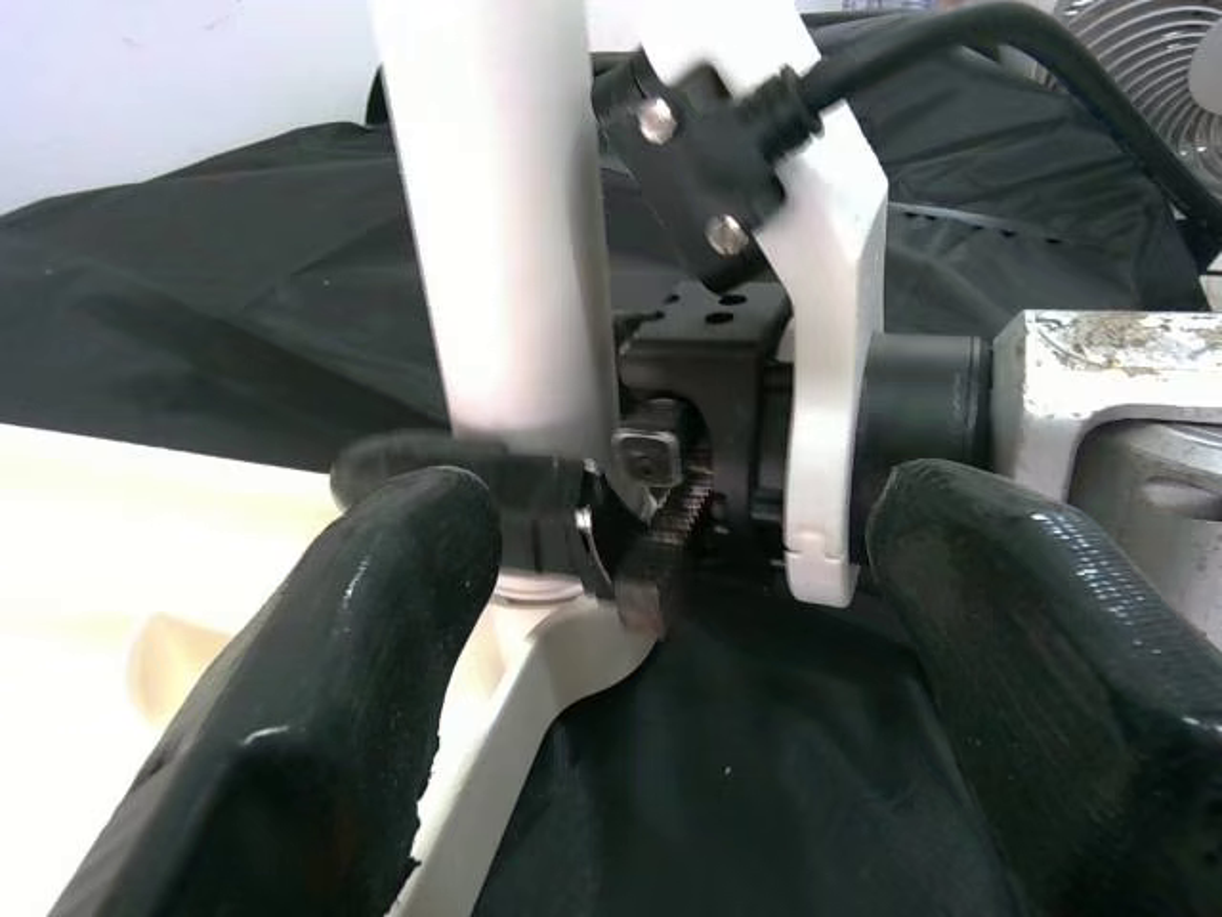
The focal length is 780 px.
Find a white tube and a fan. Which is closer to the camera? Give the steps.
White tube: pixel (485, 75), depth ≈ 11.9 cm
Fan: pixel (1159, 46), depth ≈ 50.0 cm
Depths: 11.9 < 50.0
Closer: white tube
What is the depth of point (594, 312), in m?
0.142
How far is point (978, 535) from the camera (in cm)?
7.5
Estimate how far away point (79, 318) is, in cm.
30.4
